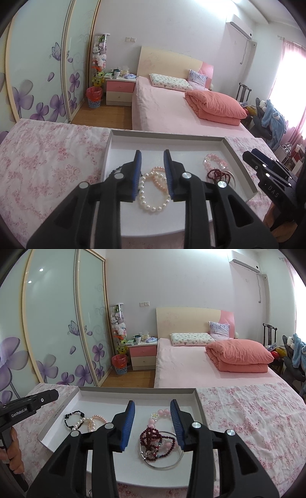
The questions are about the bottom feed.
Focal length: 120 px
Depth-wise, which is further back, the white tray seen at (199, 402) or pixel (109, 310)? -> pixel (109, 310)
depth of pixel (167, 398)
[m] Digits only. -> 0.271
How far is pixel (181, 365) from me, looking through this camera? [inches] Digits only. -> 43.6
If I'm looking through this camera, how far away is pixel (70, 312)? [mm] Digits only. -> 984
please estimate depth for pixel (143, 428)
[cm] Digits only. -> 21.3
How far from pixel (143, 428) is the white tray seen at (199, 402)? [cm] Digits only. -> 12.4
